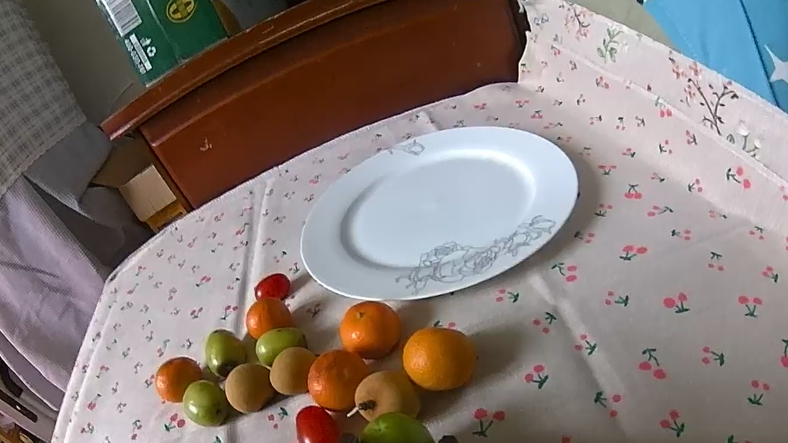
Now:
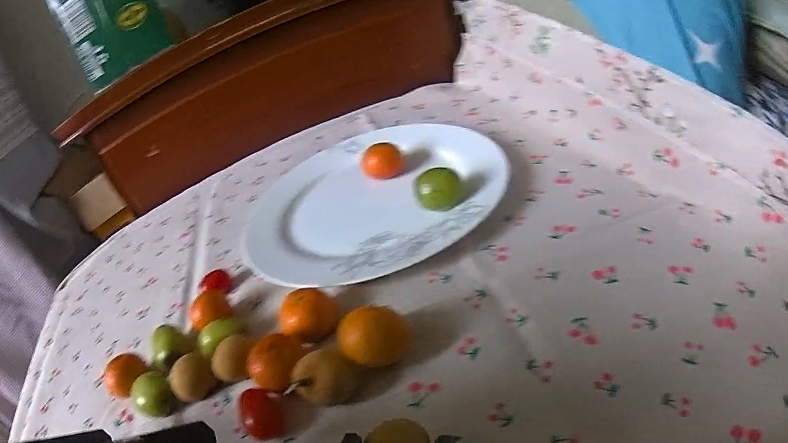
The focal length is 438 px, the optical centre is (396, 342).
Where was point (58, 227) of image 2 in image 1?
[108, 217]
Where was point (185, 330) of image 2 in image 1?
[240, 335]
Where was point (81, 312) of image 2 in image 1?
[131, 307]
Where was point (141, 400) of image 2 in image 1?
[194, 409]
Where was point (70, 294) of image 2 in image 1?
[120, 287]
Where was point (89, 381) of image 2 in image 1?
[138, 380]
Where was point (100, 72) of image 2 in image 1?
[149, 65]
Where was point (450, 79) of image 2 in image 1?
[513, 78]
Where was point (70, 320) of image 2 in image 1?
[119, 315]
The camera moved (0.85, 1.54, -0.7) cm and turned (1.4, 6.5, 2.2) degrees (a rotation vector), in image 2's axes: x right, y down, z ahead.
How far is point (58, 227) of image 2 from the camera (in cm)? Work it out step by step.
In image 1: (108, 217)
Lens distortion: too large to triangulate
Estimated depth ≈ 51.1 cm
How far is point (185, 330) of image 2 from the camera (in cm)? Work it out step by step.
In image 1: (240, 335)
Lens distortion: too large to triangulate
Estimated depth ≈ 29.0 cm
